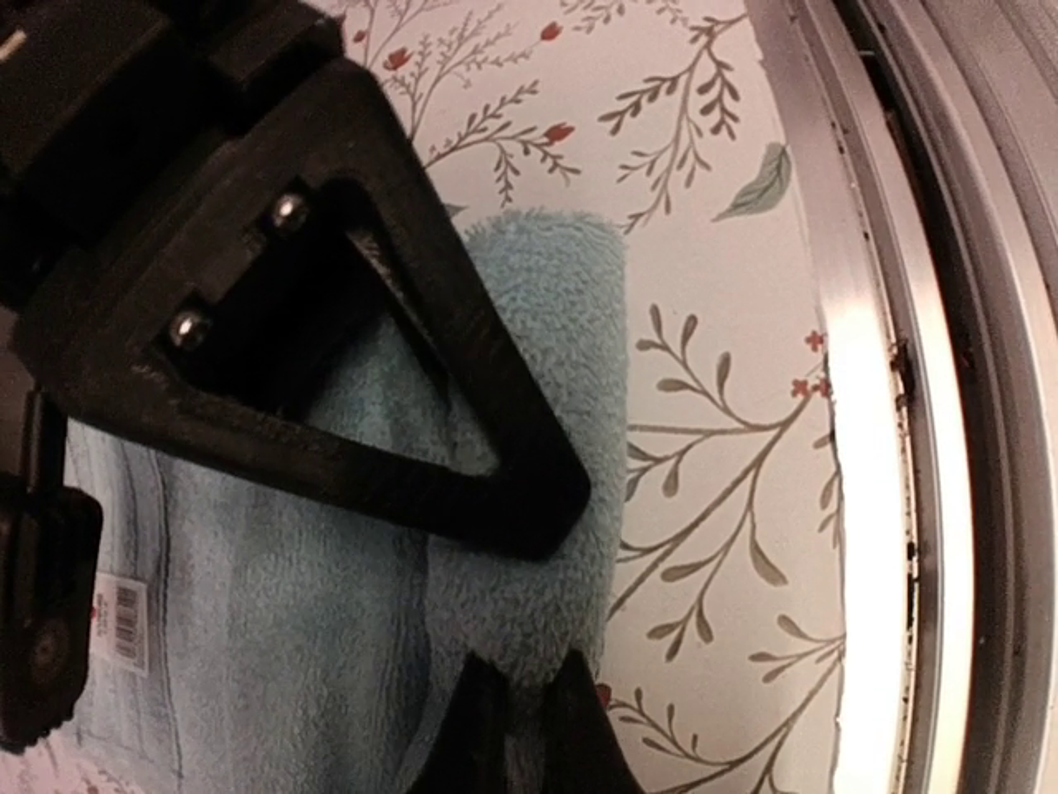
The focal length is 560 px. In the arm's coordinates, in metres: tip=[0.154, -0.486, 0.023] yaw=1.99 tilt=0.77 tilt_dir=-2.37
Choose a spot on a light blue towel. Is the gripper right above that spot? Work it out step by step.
Light blue towel: pixel (314, 627)
Spot straight below the gripper: (525, 674)
Error right in the image ≈ -0.045 m
Error up in the image ≈ 0.006 m
Image right, in the arm's axes = (cos(yaw), sin(yaw)) = (cos(1.99), sin(1.99)) = (-0.407, 0.913)
Image up, in the arm's axes = (-sin(yaw), cos(yaw)) = (-0.913, -0.407)
Move = error right * image right + error up * image up = -0.045 * (-0.407, 0.913) + 0.006 * (-0.913, -0.407) = (0.013, -0.044) m
Goal = tip + move = (0.154, -0.486) + (0.013, -0.044) = (0.167, -0.530) m
Distance to move = sqrt(0.013^2 + (-0.044)^2) = 0.046 m
Lined up (within 0.02 m)? 0.046 >= 0.02, so no
